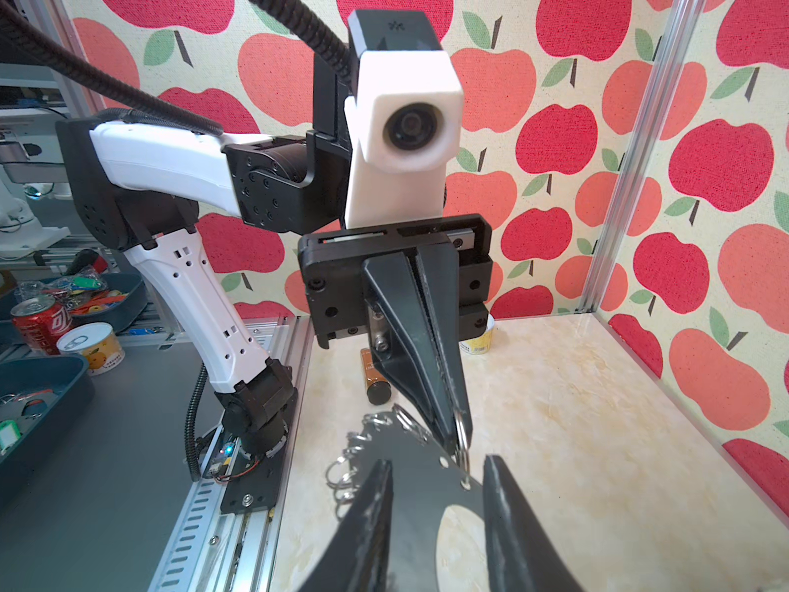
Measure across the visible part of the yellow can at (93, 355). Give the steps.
True span ≈ 9.2 cm
Endpoints: (79, 327), (102, 372)
Span in the image = sqrt((102 - 79)^2 + (372 - 327)^2) = 51 px
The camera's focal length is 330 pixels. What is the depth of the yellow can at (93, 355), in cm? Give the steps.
Distance = focal length * true span / span in the image = 330 * 9.2 / 51 = 59.5 cm
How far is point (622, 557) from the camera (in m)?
0.435
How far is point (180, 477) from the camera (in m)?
0.487
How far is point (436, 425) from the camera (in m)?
0.128
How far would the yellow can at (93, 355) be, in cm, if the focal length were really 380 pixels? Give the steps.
Distance = focal length * true span / span in the image = 380 * 9.2 / 51 = 68.5 cm
